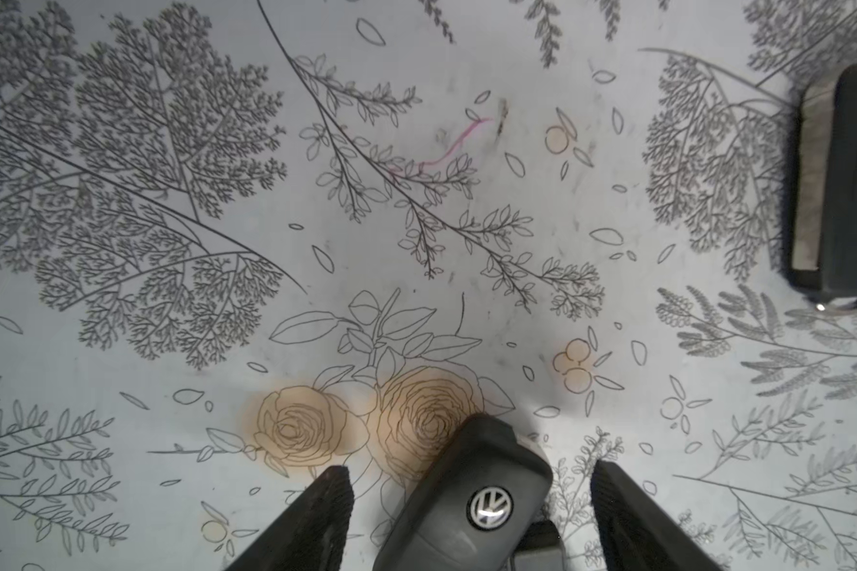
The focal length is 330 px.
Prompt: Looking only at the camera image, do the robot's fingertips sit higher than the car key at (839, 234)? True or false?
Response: false

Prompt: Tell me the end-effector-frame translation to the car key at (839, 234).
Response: 10.9 cm right, 5.9 cm up, 3.0 cm forward

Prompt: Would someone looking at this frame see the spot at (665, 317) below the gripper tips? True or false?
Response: false

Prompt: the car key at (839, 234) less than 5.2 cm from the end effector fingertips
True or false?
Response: false

